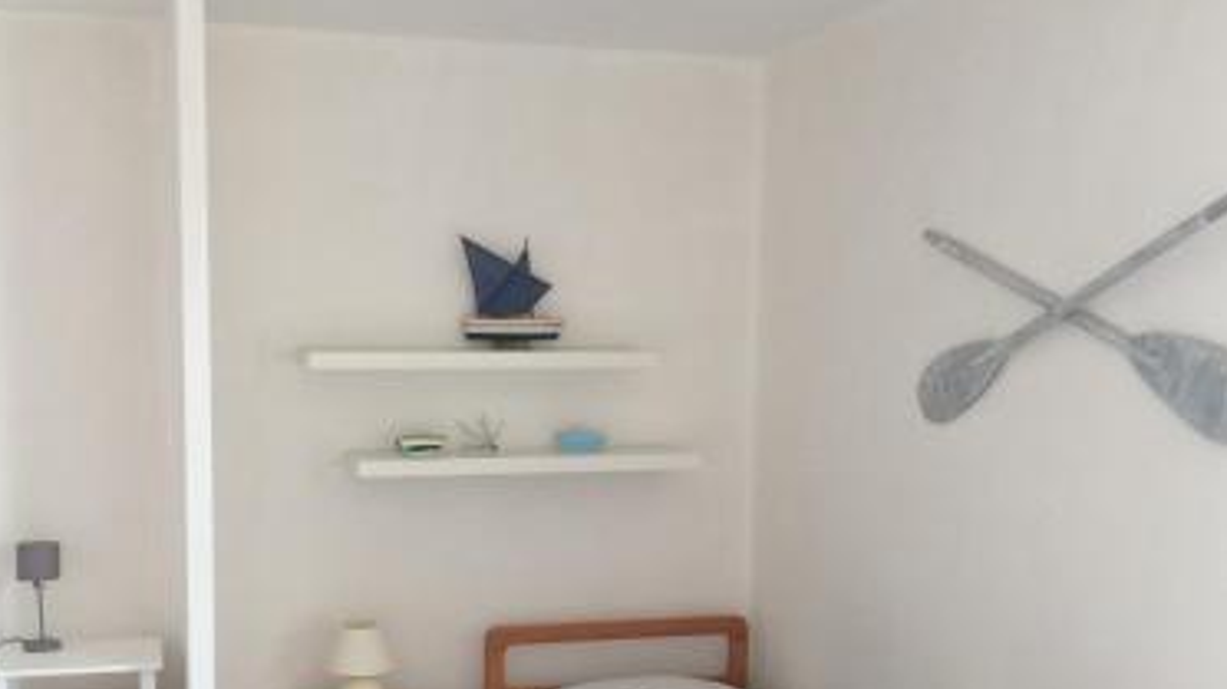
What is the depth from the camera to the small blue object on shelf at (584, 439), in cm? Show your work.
Opposite edges: (555, 440), (607, 440)
Physical span across the line of sight ≈ 15.8 cm
Span in pixels = 607 - 555 = 52 px
Focal length ≈ 1410 px
Distance from the camera = focal length * physical span / span in pixels = 1410 * 15.8 / 52 = 428.4 cm
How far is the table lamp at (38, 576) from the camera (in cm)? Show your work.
Opposite edges: (37, 539), (37, 653)
Physical span across the line of sight ≈ 30.3 cm
Span in pixels = 653 - 539 = 114 px
Distance from the camera = focal length * physical span / span in pixels = 1410 * 30.3 / 114 = 374.8 cm
